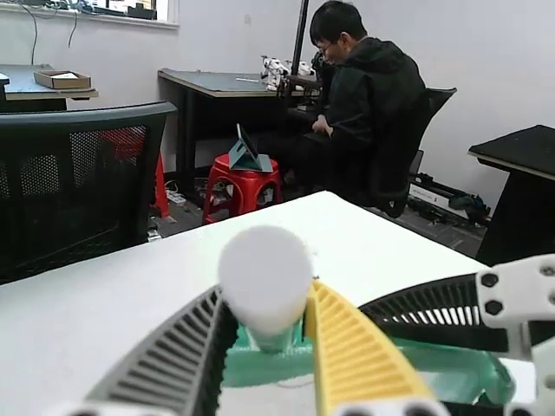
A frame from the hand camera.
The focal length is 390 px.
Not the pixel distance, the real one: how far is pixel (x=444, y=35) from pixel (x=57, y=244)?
2.506 m.
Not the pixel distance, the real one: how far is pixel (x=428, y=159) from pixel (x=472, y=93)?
0.479 m.
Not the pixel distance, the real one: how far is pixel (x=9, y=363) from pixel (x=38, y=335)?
0.035 m.
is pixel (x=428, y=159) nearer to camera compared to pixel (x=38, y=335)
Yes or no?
No.
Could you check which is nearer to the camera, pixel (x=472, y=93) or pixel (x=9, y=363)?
Pixel (x=9, y=363).
